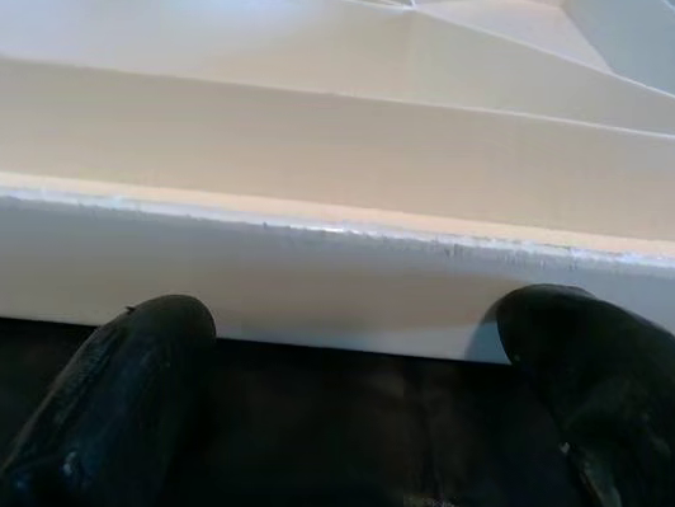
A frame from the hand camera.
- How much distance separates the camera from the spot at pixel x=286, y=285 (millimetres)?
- It's roughly 95 mm from the lens.
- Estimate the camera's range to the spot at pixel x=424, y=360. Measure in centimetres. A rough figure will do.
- Estimated at 11 cm.
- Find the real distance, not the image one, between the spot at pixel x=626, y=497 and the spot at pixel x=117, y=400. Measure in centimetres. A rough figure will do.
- About 7 cm, straight-line.
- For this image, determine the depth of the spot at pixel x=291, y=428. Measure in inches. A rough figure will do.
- 4 in, roughly.
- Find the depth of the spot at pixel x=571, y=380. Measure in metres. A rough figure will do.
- Somewhere near 0.08 m.
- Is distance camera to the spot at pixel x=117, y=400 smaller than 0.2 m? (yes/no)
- Yes.
